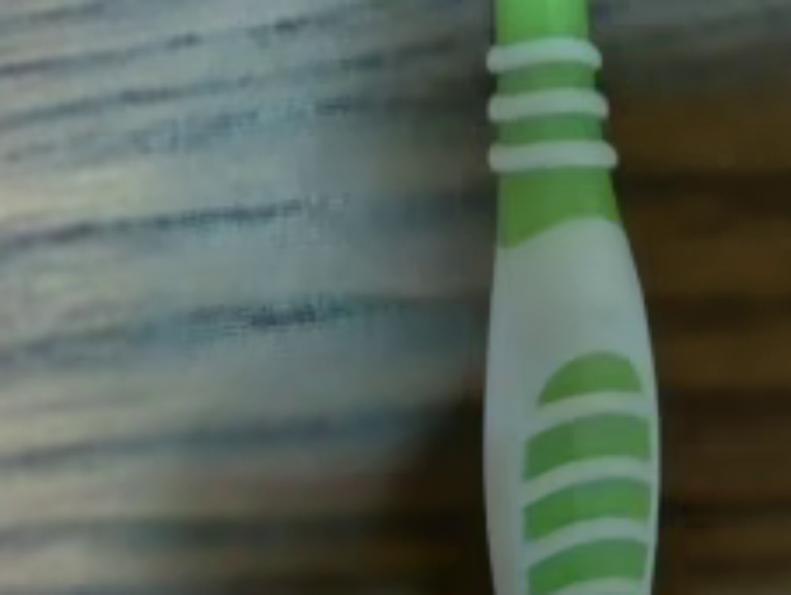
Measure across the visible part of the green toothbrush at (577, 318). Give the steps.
Actual size ≈ 1.1 cm
Opposite edges: (495, 318), (642, 318)
Size in pixels = 642 - 495 = 147 px
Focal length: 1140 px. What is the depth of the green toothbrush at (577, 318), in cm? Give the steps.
Depth = focal length * actual size / size in pixels = 1140 * 1.1 / 147 = 8.5 cm
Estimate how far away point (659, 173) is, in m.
0.089
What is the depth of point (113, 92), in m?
0.087
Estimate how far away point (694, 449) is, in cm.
9.5
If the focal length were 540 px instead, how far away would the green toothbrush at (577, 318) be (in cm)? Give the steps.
Depth = focal length * actual size / size in pixels = 540 * 1.1 / 147 = 4.0 cm
